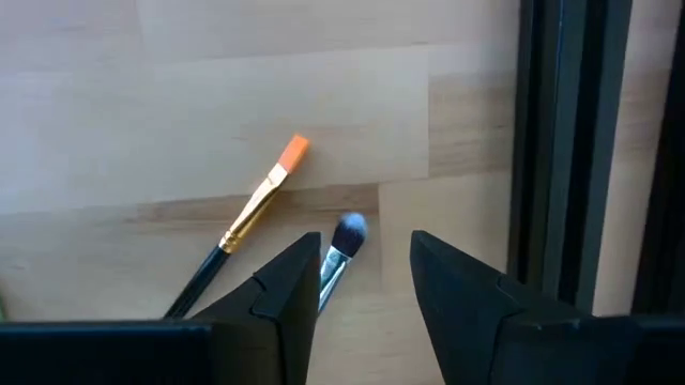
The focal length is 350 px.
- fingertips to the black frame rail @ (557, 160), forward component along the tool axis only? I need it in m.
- 0.008 m.
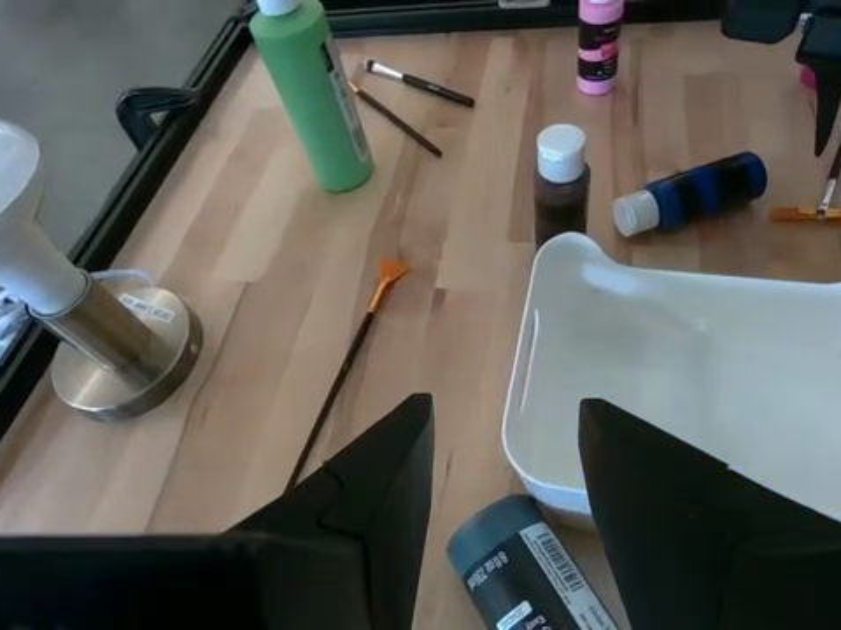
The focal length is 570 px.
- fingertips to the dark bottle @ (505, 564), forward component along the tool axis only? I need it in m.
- 0.097 m.
